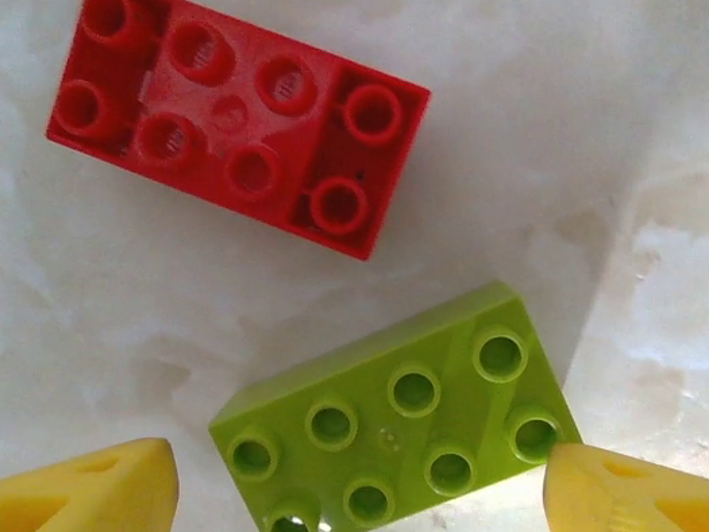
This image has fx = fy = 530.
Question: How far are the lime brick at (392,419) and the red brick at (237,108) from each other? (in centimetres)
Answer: About 6.2 centimetres.

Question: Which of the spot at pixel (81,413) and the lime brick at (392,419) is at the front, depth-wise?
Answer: The lime brick at (392,419) sits closer.

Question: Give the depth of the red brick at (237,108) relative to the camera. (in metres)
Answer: Roughly 0.092 metres from the viewpoint.

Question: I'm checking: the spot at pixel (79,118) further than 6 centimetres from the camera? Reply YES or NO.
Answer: YES

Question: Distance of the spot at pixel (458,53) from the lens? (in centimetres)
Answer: I'd say 10.7 centimetres.

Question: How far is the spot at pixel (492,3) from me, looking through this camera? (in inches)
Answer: Approximately 4.2 inches.

